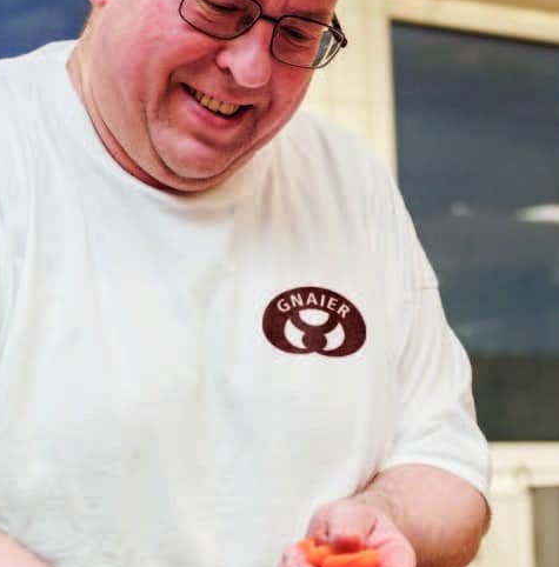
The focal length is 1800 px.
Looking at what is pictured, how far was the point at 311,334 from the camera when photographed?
1694 mm

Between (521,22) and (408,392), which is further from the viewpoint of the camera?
(521,22)

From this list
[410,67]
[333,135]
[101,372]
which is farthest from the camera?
[410,67]

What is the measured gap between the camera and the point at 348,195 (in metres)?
1.85

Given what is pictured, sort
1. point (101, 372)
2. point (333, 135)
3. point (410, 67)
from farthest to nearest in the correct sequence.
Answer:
point (410, 67) > point (333, 135) > point (101, 372)

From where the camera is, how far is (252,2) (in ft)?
5.13

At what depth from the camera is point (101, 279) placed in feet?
5.30

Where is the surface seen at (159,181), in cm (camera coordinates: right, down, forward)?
(-11, -10, 169)

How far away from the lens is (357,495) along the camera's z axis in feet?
5.48

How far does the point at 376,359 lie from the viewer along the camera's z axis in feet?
5.69

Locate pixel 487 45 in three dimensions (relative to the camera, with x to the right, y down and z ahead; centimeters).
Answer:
(67, -77, 586)

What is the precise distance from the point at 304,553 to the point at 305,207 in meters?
0.45

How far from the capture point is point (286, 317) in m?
1.69

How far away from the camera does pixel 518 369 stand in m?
5.77

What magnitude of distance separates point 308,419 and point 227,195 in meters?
0.23

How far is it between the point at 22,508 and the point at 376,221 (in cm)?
52

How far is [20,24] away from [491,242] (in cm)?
169

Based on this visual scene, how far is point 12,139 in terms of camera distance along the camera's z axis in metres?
1.64

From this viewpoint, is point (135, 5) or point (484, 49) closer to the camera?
point (135, 5)

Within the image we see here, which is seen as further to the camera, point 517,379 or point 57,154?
point 517,379

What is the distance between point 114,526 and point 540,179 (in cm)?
452

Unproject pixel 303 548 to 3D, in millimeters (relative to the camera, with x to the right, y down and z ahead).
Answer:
(19, 215, 1453)

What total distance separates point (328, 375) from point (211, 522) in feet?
0.60
